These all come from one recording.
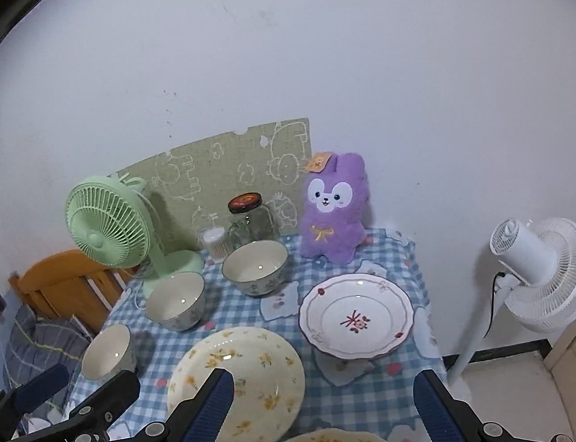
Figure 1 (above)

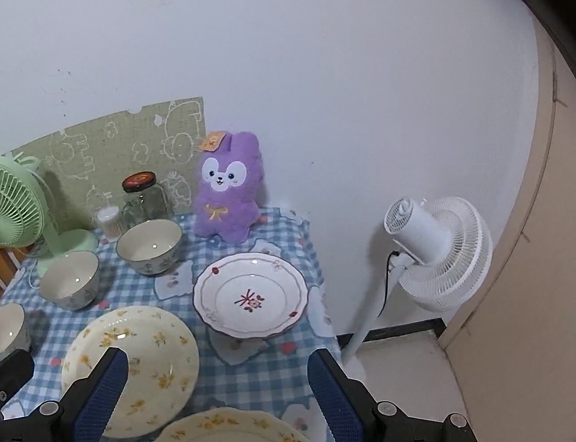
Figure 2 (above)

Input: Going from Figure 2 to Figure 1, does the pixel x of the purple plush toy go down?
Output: No.
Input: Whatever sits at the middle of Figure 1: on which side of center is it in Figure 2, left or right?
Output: Left.
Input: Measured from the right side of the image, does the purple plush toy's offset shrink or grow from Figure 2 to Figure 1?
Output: Shrink.
